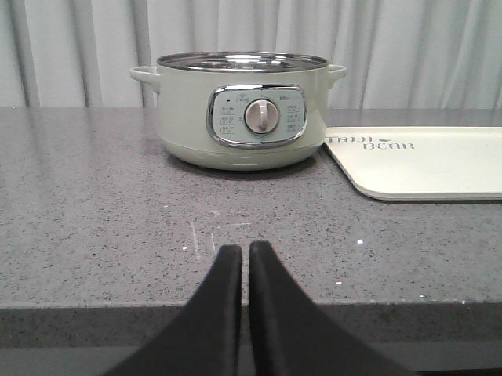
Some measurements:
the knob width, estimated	3.9 cm
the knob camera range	43.9 cm
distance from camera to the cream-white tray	54.2 cm
